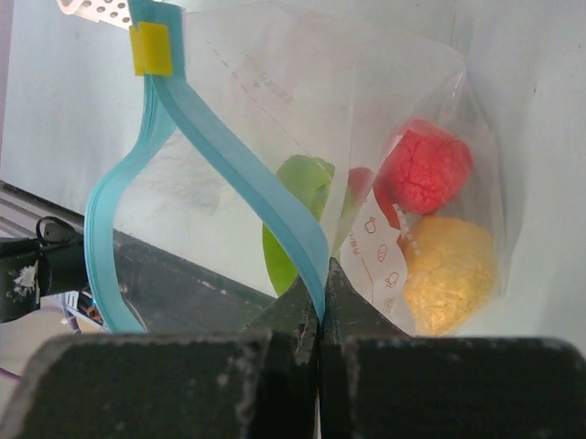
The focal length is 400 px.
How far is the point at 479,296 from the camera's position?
26.5 cm

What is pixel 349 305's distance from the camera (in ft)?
0.313

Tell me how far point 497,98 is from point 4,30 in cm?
74.2

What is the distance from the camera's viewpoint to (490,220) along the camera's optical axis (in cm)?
29.4

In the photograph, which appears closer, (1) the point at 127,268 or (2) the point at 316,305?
(2) the point at 316,305

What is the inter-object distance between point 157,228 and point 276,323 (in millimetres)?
435

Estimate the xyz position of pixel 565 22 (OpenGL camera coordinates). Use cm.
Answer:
(19.2, 13.9, -26.1)

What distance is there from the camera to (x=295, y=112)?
1.212 feet

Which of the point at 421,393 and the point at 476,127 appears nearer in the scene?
the point at 421,393

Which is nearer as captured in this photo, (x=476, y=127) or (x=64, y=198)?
(x=476, y=127)

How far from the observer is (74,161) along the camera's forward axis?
0.570 m

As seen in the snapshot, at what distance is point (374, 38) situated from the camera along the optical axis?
335 millimetres

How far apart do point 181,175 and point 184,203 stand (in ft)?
0.106

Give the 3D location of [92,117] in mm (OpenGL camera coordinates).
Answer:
(-265, 136, -544)

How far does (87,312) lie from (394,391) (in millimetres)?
616

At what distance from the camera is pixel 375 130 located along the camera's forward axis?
337mm

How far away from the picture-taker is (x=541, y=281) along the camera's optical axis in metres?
0.278
